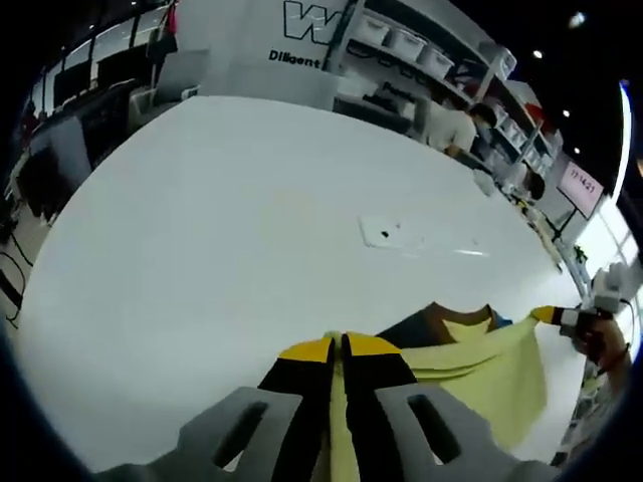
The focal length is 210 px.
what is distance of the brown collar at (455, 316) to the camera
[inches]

8.1 in

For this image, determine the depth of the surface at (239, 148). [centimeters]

31.5 cm

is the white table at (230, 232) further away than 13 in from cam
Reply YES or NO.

NO

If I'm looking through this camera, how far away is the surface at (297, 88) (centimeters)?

66.0 cm

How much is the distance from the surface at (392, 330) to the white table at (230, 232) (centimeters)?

18.3 cm

